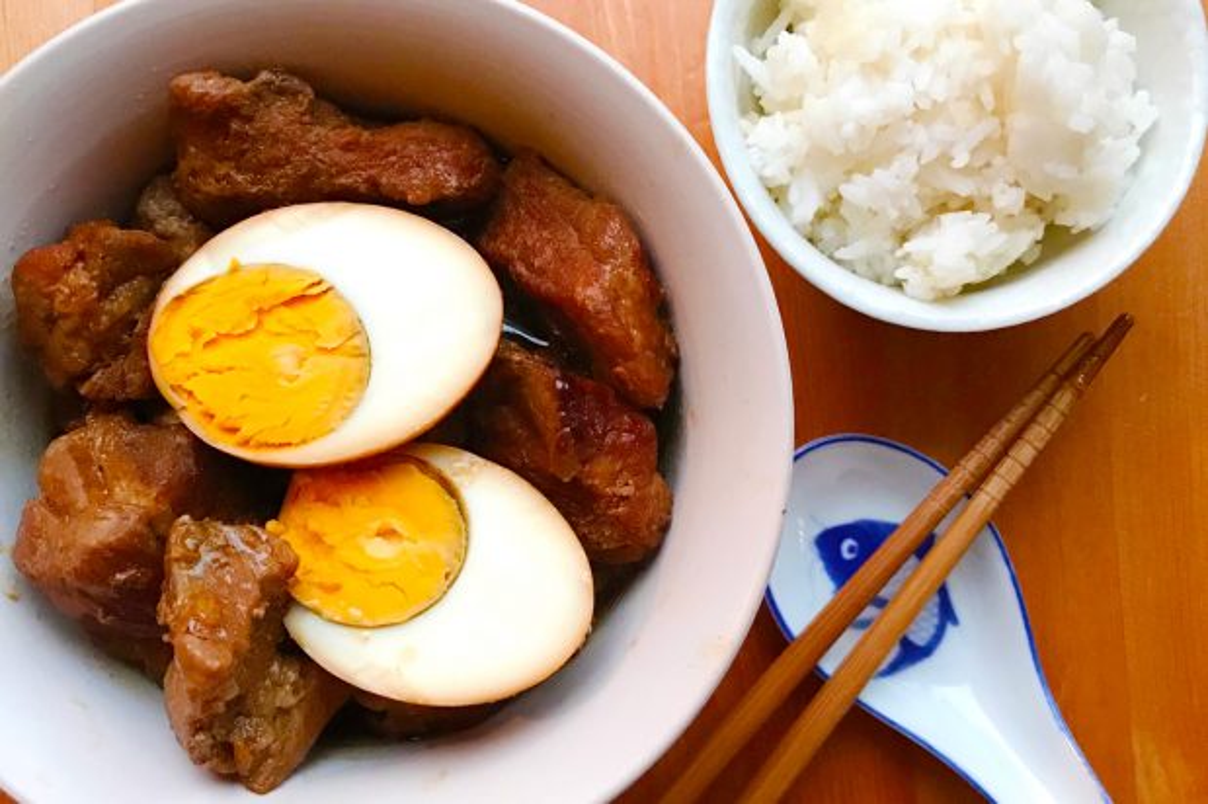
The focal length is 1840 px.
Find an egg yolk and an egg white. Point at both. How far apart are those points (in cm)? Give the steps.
Egg yolk: at (262, 356), depth: about 28.3 cm
Egg white: at (389, 301), depth: about 28.5 cm
Offset in the image plane: about 2.1 cm
Depth offset = 28.5 - 28.3 = 0.2 cm
Total distance = sqrt(offset in the image plane^2 + depth offset^2) = sqrt(2.1^2 + 0.2^2) = 2.1 cm
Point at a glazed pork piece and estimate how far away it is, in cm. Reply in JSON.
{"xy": [311, 153], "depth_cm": 29.6}
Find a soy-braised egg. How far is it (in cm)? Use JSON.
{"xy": [324, 332], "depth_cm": 28.3}
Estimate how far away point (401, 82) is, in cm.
29.8
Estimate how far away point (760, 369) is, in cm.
27.7
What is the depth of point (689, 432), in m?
0.298
